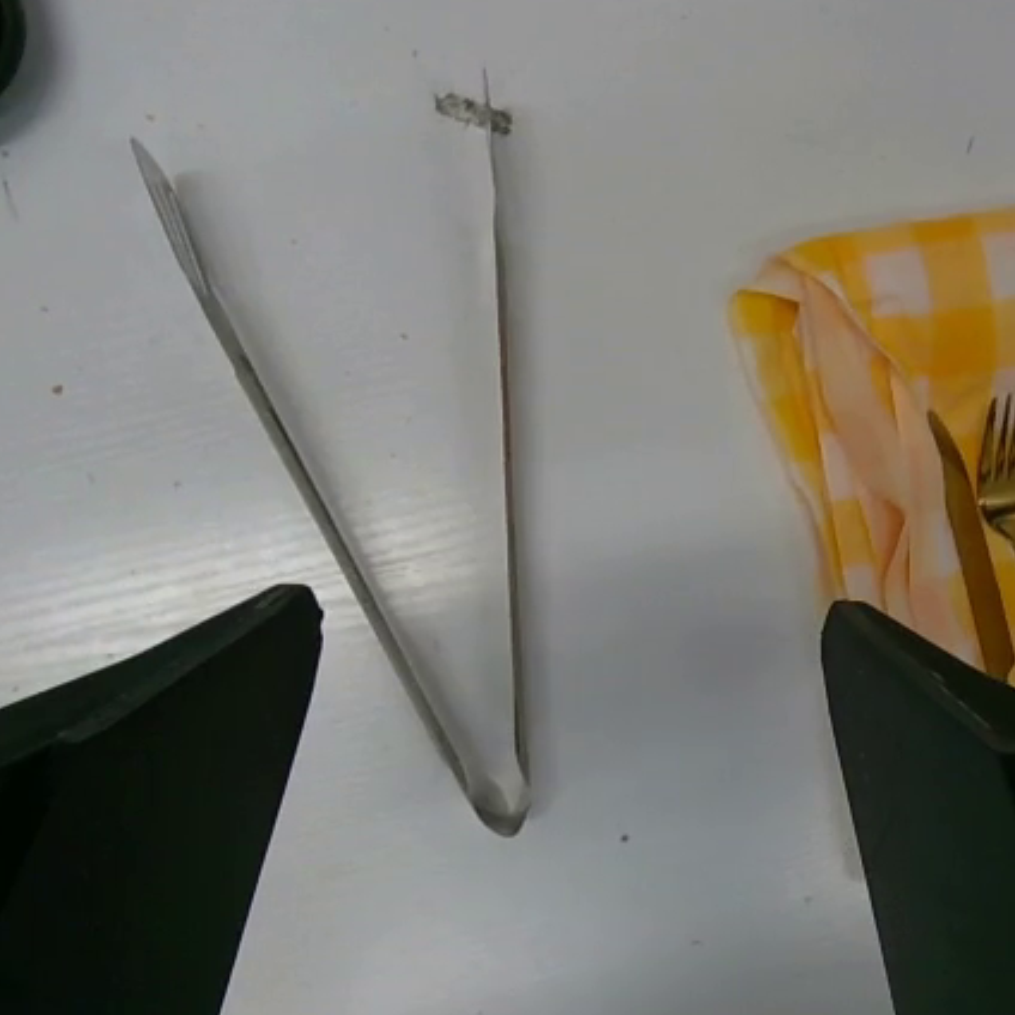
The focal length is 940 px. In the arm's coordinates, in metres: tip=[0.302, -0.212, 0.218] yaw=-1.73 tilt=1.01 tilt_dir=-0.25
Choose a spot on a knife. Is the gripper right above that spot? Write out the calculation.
Knife: at (968, 549)
Going straight down, the gripper lands at: (511, 620)
Gap right in the picture ≈ 0.177 m
Gap up in the picture ≈ 0.028 m
Picture right, in the arm's axes = (cos(yaw), sin(yaw)) = (cos(-1.73), sin(-1.73)) = (-0.159, -0.987)
Picture up, in the arm's axes = (-sin(yaw), cos(yaw)) = (0.987, -0.159)
Move = gap right × picture right + gap up × picture up = 0.177 × (-0.159, -0.987) + 0.028 × (0.987, -0.159) = (-0.001, -0.179) m
New position = tip + move = (0.302, -0.212) + (-0.001, -0.179) = (0.301, -0.391) m
Distance to move = √((-0.001)² + (-0.179)²) = 0.179 m
Lined up (within 0.02 m)? 0.179 ≥ 0.02, so no
